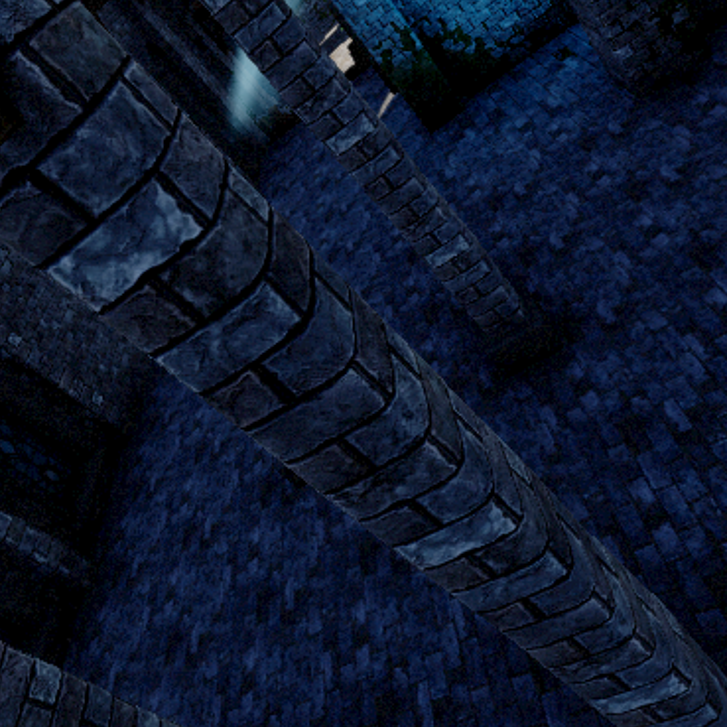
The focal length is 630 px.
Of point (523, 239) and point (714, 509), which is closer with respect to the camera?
point (714, 509)

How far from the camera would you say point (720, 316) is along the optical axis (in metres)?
6.48

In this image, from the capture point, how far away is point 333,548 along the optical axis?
25.2ft

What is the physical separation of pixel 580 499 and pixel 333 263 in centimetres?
657

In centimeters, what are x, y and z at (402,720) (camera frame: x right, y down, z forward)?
(27, 300, 615)

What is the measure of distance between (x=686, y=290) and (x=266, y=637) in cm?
582

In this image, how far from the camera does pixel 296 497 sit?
28.0 feet

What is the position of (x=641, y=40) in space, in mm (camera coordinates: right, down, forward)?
(3693, -4372, 8351)

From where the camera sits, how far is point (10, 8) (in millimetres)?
1187

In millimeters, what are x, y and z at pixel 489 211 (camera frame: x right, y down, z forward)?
(1860, -2355, 9597)

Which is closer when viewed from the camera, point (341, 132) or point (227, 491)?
point (341, 132)

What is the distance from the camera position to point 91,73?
1.35 meters

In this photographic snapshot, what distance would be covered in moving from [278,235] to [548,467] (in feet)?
17.6

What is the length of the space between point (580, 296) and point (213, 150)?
6.53 m

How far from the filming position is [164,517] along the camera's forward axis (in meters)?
10.1

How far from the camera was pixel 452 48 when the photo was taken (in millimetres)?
11372

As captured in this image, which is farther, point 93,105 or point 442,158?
point 442,158

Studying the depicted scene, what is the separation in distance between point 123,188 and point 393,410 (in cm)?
108

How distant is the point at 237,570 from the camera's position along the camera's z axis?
8.43 metres

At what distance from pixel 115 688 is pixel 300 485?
3.47m

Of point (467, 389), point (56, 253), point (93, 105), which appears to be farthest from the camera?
point (467, 389)

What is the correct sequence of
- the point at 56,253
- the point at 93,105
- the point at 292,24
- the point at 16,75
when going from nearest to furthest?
the point at 16,75, the point at 93,105, the point at 56,253, the point at 292,24

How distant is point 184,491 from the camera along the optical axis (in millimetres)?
10159
